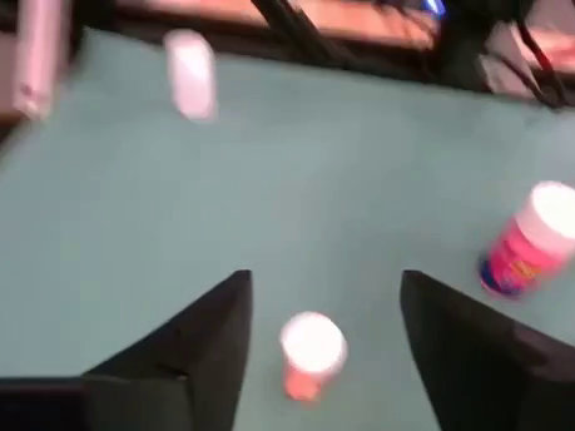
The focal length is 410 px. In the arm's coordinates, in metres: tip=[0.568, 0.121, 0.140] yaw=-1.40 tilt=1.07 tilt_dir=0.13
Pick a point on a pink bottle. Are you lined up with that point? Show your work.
Pink bottle: pixel (536, 241)
Spot straight below the gripper: (300, 427)
Gap right in the picture ≈ 0.128 m
Gap up in the picture ≈ 0.081 m
Picture right, in the arm's axes = (cos(yaw), sin(yaw)) = (cos(-1.40), sin(-1.40)) = (0.170, -0.985)
Picture up, in the arm's axes = (-sin(yaw), cos(yaw)) = (0.985, 0.170)
Move = gap right × picture right + gap up × picture up = 0.128 × (0.170, -0.985) + 0.081 × (0.985, 0.170) = (0.102, -0.112) m
New position = tip + move = (0.568, 0.121) + (0.102, -0.112) = (0.670, 0.009) m
Length of the move = √(0.102² + (-0.112)²) = 0.151 m
Lined up (within 0.02 m)? 0.151 ≥ 0.02, so no
